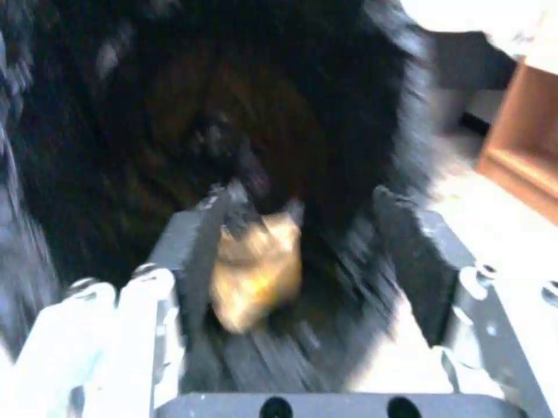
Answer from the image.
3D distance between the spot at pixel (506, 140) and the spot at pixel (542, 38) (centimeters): 24
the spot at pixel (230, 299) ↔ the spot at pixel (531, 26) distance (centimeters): 106
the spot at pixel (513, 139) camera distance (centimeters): 94
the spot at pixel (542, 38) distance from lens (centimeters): 78
